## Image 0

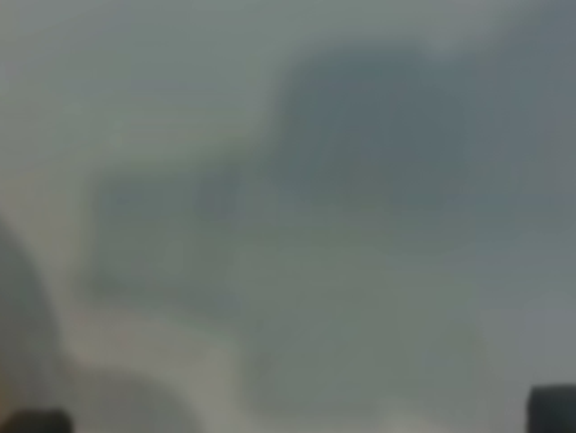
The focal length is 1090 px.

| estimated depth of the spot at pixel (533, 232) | 18.4 cm |
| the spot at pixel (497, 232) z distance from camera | 18.5 cm |
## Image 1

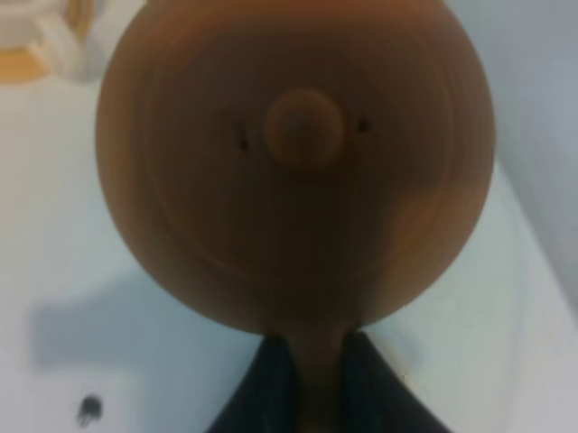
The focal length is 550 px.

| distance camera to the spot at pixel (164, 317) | 23.4 cm |
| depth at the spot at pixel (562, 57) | 30.7 cm |
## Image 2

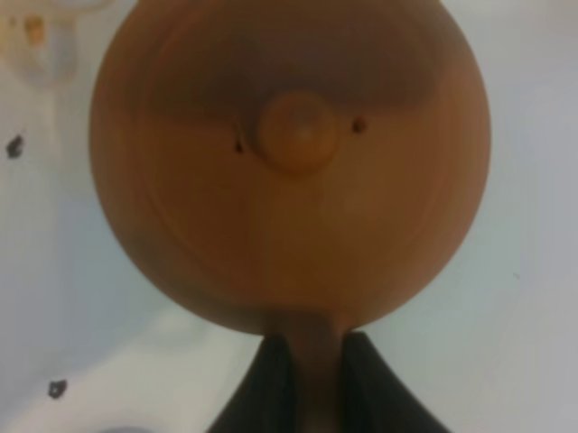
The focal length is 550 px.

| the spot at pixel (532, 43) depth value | 27.5 cm |
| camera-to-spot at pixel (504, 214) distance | 30.9 cm |
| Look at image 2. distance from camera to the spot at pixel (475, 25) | 27.7 cm |
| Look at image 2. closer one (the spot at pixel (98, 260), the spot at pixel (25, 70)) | The spot at pixel (25, 70) |
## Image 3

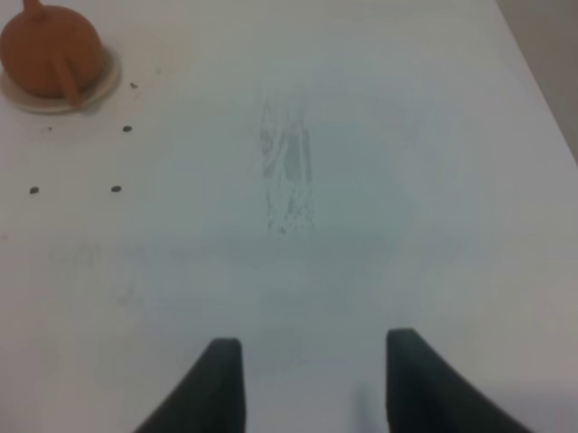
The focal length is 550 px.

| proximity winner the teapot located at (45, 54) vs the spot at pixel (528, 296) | The spot at pixel (528, 296) |
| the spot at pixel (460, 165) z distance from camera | 49.0 cm |
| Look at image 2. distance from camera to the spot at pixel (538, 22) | 27.3 cm |
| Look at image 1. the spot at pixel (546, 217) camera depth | 35.9 cm |
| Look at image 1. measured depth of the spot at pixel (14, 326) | 20.5 cm |
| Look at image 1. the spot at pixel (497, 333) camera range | 33.7 cm |
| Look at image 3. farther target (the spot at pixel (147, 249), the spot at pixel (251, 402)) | The spot at pixel (147, 249) |
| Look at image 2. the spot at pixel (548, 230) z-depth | 30.8 cm |
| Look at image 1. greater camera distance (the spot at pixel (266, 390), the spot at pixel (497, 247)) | The spot at pixel (497, 247) |
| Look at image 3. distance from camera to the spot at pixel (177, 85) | 53.6 cm |
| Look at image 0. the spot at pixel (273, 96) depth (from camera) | 18.8 cm |
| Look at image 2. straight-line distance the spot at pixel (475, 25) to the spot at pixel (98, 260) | 21.0 cm |
